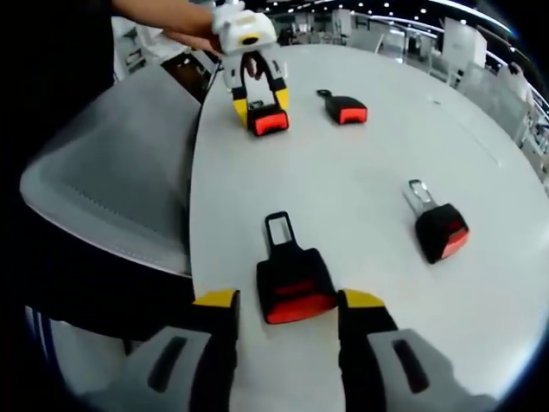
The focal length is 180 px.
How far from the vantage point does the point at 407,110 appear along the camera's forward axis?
269 mm

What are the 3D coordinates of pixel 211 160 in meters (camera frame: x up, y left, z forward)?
(0.064, 0.088, 0.240)

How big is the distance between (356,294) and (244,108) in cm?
27.6

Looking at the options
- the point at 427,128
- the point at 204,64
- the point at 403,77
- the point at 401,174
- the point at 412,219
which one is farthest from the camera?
the point at 204,64

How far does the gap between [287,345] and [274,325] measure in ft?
0.06

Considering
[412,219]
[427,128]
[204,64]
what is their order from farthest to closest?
1. [204,64]
2. [427,128]
3. [412,219]

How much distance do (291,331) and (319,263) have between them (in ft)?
0.19

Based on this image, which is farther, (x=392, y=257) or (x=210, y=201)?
(x=210, y=201)

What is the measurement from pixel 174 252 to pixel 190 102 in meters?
0.39

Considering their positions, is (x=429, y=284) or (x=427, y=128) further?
(x=427, y=128)

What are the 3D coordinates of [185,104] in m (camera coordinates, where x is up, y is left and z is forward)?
(0.239, 0.210, 0.344)

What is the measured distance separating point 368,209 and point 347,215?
0.078ft

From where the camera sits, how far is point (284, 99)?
250 millimetres

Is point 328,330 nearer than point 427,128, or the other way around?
point 328,330

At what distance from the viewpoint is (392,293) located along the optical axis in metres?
0.11

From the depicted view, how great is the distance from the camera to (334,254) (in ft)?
0.46

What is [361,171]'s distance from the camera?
7.36 inches

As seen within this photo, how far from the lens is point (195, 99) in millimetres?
401

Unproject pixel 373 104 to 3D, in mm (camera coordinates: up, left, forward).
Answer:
(205, -194, 285)

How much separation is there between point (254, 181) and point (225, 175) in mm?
42

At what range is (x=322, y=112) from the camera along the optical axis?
10.88 inches

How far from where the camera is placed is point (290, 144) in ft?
0.76

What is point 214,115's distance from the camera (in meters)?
0.34
